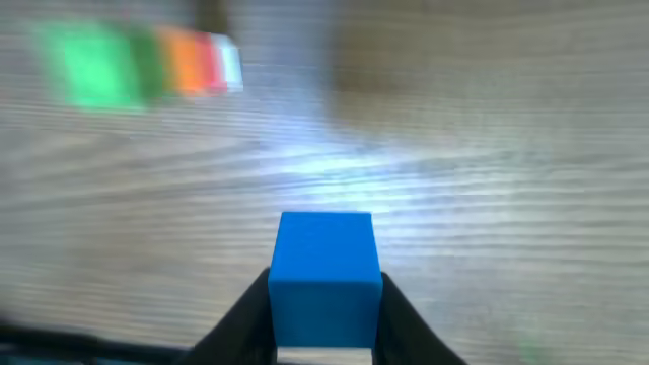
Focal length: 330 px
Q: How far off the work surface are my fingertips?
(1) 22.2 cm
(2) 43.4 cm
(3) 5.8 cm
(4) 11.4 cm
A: 4
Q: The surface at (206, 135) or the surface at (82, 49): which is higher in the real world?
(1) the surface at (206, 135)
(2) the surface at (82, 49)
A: 2
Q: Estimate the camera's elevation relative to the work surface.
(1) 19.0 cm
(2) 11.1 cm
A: 1
